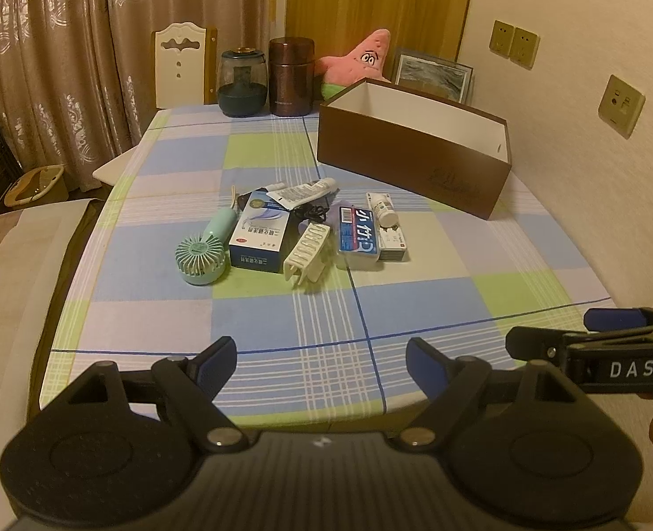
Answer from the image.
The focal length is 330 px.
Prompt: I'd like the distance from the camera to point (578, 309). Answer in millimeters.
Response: About 407 mm from the camera.

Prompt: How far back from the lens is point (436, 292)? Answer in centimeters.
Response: 41.4 cm or so.

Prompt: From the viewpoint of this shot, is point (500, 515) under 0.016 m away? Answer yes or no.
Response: No

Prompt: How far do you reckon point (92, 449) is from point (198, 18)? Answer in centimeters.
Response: Straight line: 176.9 cm.

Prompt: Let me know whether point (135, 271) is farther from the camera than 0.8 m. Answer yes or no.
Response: No

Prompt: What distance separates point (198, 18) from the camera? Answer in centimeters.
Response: 117.8 cm or so.

